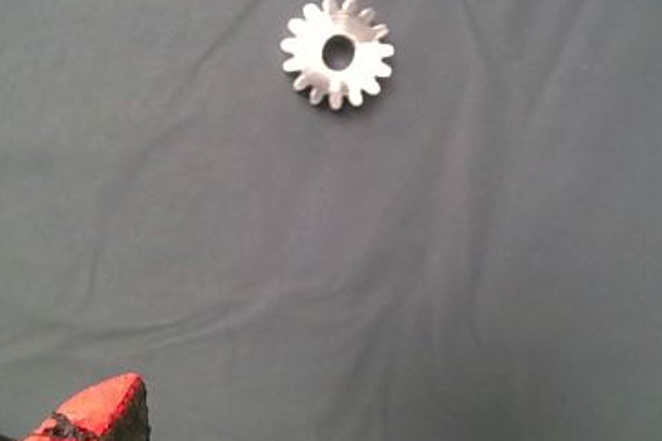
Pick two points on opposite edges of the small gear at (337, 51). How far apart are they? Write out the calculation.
Actual span ≈ 4.9 cm
Endpoints: (299, 90), (374, 15)
Span in pixels = √((374 − 299)² + (90 − 15)²) = 106 px
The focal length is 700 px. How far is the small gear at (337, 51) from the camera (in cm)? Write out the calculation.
Distance from the camera = focal length × actual span ÷ span in pixels = 700 × 4.9 ÷ 106 = 32.4 cm
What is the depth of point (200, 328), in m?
0.358
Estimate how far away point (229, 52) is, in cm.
34.2
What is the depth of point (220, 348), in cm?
36.0
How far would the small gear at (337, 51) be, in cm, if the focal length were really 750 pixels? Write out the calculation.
Distance from the camera = focal length × actual span ÷ span in pixels = 750 × 4.9 ÷ 106 = 34.7 cm
